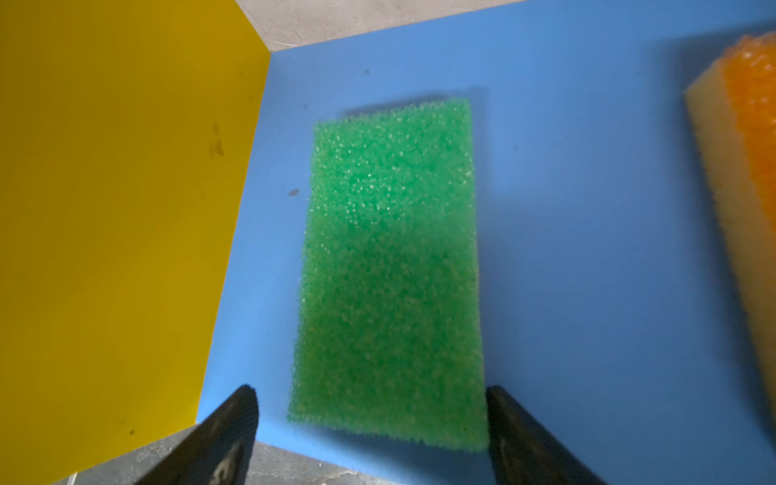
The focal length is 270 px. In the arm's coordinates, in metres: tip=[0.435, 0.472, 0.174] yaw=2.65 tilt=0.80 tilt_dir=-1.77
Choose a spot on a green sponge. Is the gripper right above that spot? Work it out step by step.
Green sponge: pixel (390, 273)
Where the gripper would land: (368, 398)
Offset right in the image ≈ 0.009 m
Offset up in the image ≈ 0.040 m
Image right, in the arm's axes = (cos(yaw), sin(yaw)) = (cos(2.65), sin(2.65)) = (-0.882, 0.472)
Image up, in the arm's axes = (-sin(yaw), cos(yaw)) = (-0.472, -0.882)
Move = offset right * image right + offset up * image up = 0.009 * (-0.882, 0.472) + 0.040 * (-0.472, -0.882) = (-0.027, -0.031) m
Target = tip + move = (0.435, 0.472) + (-0.027, -0.031) = (0.408, 0.441) m
Distance to move = sqrt((-0.027)^2 + (-0.031)^2) = 0.041 m
Lined up (within 0.02 m)? 0.041 >= 0.02, so no
